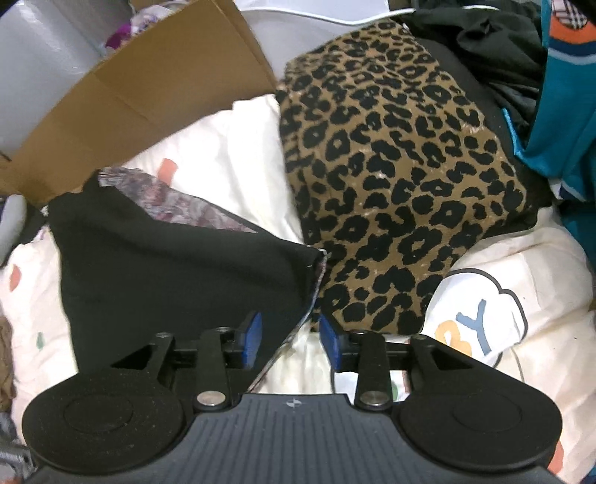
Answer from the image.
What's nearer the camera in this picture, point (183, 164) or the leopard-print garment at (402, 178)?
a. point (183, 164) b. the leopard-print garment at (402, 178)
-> b
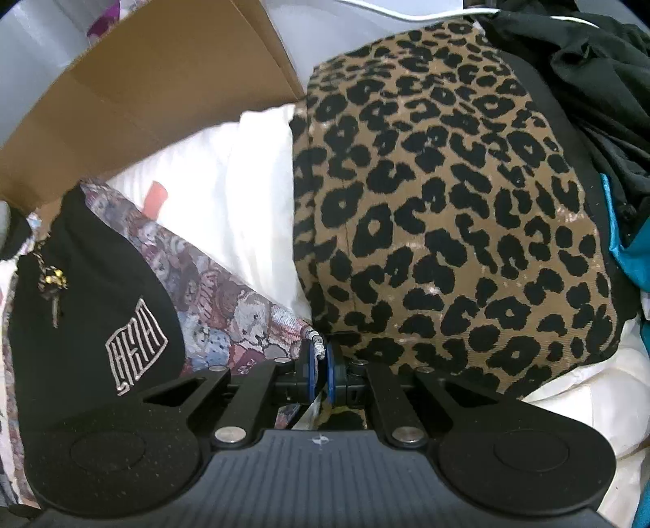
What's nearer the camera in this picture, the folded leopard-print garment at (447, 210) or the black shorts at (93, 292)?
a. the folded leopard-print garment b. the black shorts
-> a
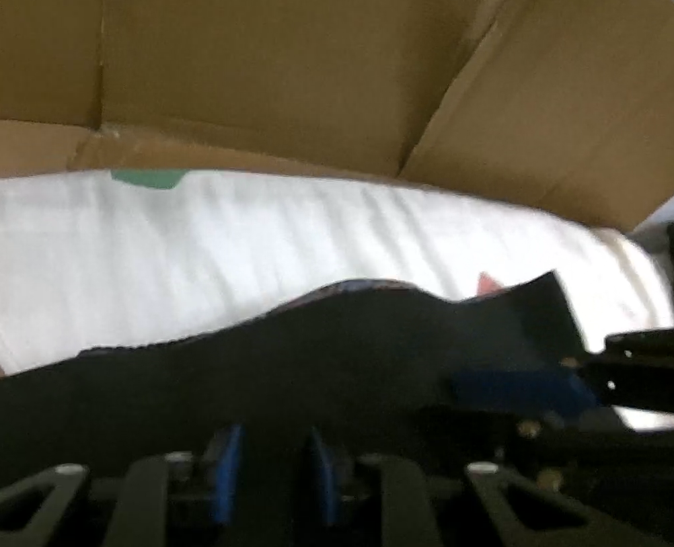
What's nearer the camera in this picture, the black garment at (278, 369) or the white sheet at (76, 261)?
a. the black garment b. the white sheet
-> a
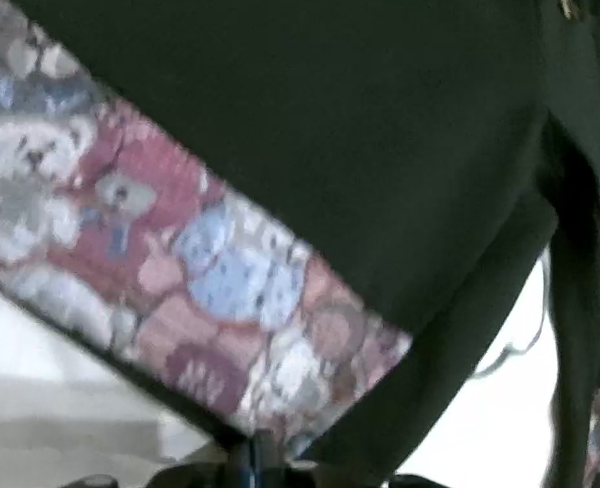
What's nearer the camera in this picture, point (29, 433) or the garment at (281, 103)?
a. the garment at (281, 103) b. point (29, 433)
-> b
